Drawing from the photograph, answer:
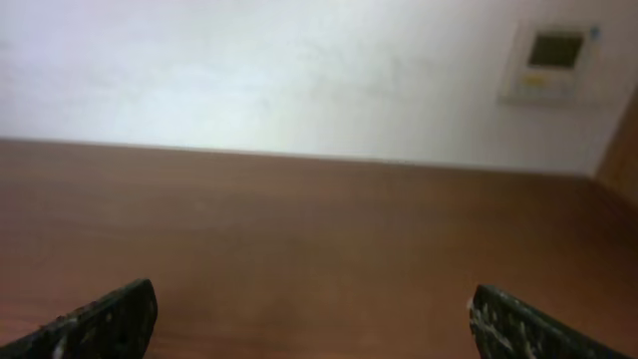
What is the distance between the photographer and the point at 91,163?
54.9 cm

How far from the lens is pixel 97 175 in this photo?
51.5 centimetres

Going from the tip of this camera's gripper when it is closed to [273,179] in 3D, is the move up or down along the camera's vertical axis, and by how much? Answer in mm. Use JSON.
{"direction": "up", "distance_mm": 35}

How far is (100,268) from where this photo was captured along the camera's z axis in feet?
1.111

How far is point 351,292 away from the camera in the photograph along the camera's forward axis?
1.089ft

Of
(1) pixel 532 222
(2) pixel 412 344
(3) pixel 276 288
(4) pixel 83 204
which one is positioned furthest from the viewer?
(1) pixel 532 222

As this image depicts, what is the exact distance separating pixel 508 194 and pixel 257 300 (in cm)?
45.6

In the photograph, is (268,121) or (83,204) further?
(268,121)

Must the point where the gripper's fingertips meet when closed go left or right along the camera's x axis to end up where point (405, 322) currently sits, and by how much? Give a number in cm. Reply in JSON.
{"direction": "right", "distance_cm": 8.4}

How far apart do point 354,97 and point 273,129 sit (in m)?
0.160

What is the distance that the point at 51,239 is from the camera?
375 mm

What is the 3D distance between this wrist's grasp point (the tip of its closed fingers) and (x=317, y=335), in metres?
0.218

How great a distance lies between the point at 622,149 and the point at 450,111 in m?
0.325

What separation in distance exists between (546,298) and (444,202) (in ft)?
0.635

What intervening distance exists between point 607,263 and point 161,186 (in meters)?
0.616

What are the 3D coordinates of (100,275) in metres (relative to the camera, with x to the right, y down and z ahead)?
(-0.223, 0.100, 0.330)

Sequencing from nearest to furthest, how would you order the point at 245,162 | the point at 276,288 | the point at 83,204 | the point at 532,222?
the point at 276,288
the point at 83,204
the point at 532,222
the point at 245,162

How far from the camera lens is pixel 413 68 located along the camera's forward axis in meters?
0.557

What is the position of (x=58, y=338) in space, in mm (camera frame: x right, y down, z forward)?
(-48, 30, 60)

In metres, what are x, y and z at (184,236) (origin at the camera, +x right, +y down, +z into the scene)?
(-0.161, 0.071, 0.395)

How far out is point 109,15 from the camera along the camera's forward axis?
0.525 m

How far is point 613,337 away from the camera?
0.997 feet

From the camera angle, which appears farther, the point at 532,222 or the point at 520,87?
the point at 520,87

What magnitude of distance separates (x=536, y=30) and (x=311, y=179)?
43.6 cm

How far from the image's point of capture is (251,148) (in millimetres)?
630

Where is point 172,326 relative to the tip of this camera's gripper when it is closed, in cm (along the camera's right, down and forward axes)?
(-12.7, 9.6, 18.9)
